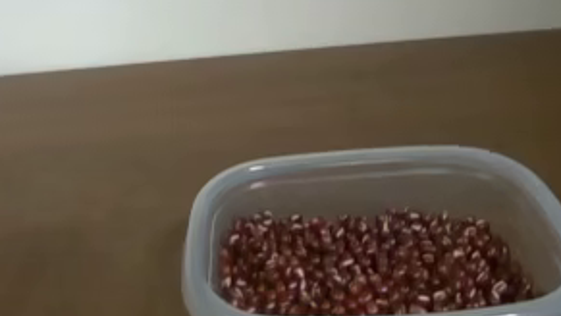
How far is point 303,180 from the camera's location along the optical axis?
317mm

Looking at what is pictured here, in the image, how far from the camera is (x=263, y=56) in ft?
2.00

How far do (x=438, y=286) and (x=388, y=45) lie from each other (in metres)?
0.38

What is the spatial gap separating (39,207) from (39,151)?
7.8 centimetres

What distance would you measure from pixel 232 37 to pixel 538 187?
38.5cm

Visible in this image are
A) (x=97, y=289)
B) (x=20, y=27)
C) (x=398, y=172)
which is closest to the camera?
(x=398, y=172)

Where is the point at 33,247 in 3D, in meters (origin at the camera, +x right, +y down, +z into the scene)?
(-0.156, 0.056, 0.387)

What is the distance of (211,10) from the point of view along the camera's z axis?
59.4 cm

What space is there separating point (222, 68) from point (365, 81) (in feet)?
0.45

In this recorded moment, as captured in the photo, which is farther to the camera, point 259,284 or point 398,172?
point 398,172

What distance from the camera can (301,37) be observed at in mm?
615

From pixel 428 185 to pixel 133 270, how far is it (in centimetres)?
17.4

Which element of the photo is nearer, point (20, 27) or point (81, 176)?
point (81, 176)

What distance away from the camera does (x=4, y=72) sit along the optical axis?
0.61m

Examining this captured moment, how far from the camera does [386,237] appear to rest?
0.30 m

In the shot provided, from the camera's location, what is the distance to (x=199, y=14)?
59.6cm

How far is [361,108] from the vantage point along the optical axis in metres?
0.51

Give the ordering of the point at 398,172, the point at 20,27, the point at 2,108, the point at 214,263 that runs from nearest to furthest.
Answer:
1. the point at 214,263
2. the point at 398,172
3. the point at 2,108
4. the point at 20,27

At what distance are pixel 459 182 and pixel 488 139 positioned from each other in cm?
16.4

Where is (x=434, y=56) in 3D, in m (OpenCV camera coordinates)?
(0.143, -0.095, 0.592)

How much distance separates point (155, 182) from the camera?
442 mm

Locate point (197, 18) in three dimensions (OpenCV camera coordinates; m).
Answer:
(-0.081, -0.136, 0.597)

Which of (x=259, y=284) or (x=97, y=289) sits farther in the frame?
(x=97, y=289)
